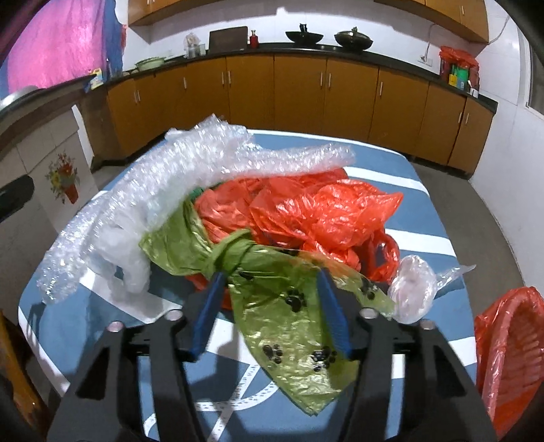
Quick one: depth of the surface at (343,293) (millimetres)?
89 millimetres
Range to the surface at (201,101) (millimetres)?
1511 millimetres
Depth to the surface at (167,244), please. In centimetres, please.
12.2 centimetres
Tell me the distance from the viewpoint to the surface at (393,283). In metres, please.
0.144 metres
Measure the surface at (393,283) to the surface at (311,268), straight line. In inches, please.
3.3 inches
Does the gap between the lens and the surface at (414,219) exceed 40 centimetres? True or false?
false
